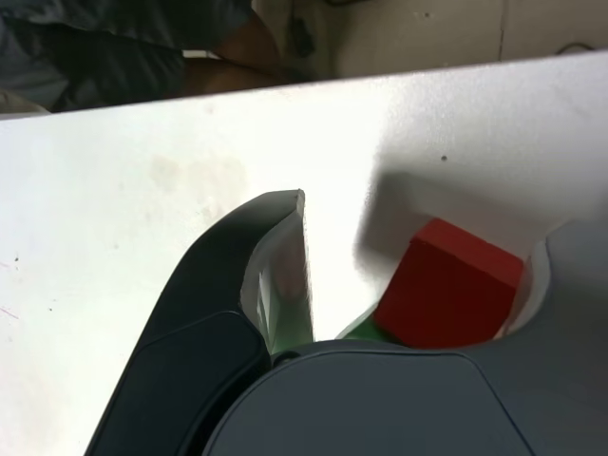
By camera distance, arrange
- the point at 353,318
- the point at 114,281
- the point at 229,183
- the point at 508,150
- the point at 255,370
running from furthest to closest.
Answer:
the point at 114,281
the point at 229,183
the point at 353,318
the point at 508,150
the point at 255,370

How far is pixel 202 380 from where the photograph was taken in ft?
0.204

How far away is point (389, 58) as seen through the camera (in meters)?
0.867

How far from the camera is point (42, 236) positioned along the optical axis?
14.12 inches

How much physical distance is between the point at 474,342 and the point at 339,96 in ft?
0.405

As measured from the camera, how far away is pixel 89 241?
0.318 m

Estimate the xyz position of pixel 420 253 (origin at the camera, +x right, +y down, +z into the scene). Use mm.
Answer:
(43, 9, 134)

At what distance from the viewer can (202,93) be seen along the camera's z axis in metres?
0.639

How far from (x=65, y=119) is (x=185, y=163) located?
142 mm

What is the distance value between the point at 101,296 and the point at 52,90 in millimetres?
343

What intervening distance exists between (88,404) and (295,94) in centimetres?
37.6

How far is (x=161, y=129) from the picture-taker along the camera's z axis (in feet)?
0.811

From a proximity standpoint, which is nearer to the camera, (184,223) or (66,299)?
(184,223)

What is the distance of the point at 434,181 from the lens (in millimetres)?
165

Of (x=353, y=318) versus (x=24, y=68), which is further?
(x=24, y=68)

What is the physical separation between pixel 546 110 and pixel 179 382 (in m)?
0.155

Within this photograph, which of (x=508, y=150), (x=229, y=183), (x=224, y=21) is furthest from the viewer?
(x=224, y=21)

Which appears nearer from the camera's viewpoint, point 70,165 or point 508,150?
point 508,150

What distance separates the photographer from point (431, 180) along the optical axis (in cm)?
16.6

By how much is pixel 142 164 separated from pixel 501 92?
0.225 m

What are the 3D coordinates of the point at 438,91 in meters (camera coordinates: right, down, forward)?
(0.059, -0.058, 0.158)

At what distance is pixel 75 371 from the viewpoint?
0.377 metres

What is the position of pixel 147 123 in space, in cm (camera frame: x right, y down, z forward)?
(-10.5, -7.2, 25.3)
